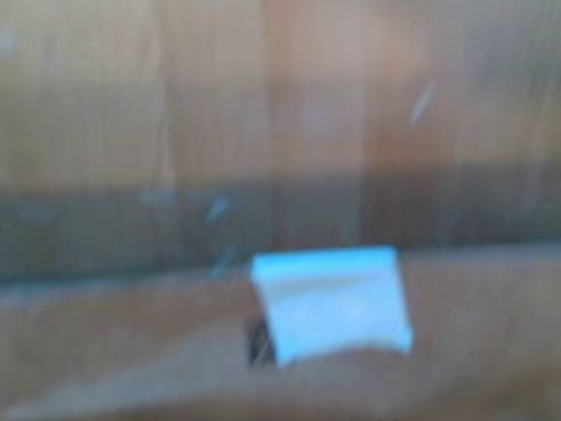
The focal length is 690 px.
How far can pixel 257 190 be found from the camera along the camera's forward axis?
12.65 inches

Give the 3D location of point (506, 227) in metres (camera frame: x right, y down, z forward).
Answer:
(0.110, 0.008, 0.335)

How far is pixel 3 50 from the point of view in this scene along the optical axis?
0.290 m

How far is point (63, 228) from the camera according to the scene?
0.326 metres

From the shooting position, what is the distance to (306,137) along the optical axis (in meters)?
0.311

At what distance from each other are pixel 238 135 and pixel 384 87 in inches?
2.67

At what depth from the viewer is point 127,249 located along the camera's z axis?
0.333 m

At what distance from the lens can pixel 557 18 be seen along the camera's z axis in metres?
0.290

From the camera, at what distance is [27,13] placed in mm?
283

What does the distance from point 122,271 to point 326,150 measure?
114mm

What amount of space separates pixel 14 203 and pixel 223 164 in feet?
0.312

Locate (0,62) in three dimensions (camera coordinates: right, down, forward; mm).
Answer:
(-115, -61, 292)

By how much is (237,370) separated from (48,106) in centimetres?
15.1

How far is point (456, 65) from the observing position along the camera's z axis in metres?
0.298

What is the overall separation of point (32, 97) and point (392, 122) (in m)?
0.155

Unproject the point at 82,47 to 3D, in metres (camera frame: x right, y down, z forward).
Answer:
(-0.081, -0.067, 0.290)

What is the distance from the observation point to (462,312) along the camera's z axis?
337 millimetres

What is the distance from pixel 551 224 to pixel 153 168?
7.53 inches
